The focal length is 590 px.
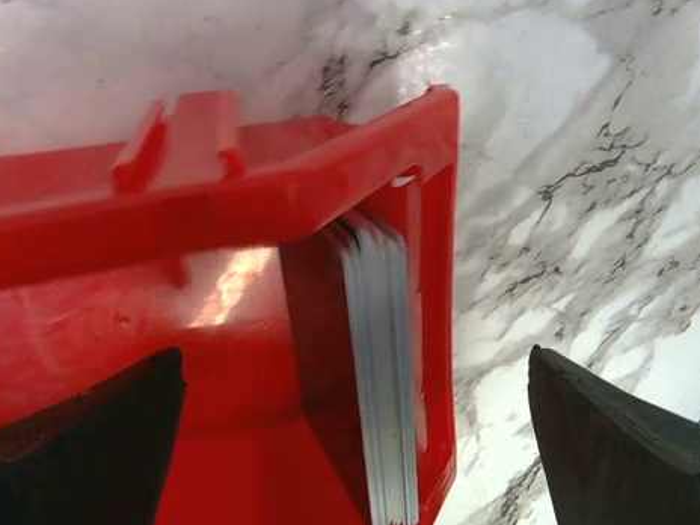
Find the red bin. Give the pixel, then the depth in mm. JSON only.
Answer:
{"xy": [192, 178], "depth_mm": 84}

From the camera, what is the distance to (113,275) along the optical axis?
0.545 ft

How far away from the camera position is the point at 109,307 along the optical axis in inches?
6.69

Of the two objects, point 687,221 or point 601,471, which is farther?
point 687,221

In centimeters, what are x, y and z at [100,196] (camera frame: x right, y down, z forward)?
(-3.3, -0.9, 8.1)

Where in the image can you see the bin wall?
(355, 442)

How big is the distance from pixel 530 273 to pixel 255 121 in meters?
0.100

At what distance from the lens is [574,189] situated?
181mm

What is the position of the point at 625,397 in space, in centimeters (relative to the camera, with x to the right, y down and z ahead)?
(5.1, 2.5, 10.5)

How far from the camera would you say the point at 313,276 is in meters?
0.148

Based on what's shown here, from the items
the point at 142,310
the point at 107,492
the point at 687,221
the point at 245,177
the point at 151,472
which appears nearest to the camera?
the point at 245,177

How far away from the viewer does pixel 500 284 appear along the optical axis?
19.2 cm

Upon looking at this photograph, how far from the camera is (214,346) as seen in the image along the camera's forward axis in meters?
0.182

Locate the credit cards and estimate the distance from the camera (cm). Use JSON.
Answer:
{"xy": [385, 374], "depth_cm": 13.0}

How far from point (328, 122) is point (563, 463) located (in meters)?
0.100

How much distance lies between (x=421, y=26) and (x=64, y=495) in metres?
0.131

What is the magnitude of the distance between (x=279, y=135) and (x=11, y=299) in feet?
0.287

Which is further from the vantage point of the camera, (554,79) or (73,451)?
(554,79)

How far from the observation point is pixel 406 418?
0.137m

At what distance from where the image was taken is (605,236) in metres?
0.191
